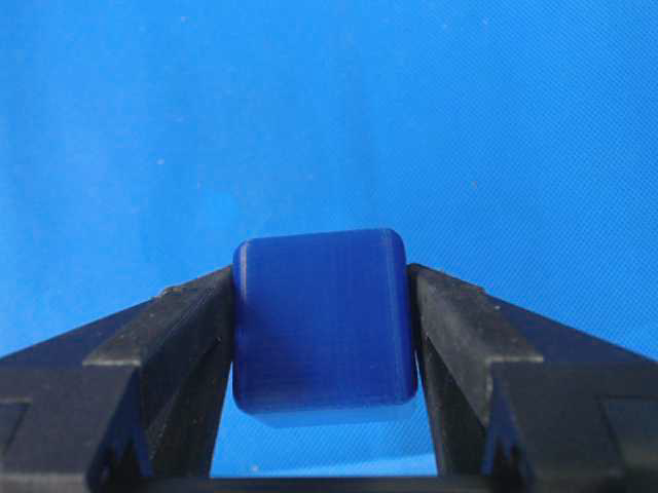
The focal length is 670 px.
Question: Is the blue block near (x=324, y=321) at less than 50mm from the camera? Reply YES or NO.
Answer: NO.

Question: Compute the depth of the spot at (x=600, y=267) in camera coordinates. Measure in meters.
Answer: About 0.246m from the camera.

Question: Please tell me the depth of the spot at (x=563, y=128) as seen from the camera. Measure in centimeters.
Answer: 25.0cm or so.

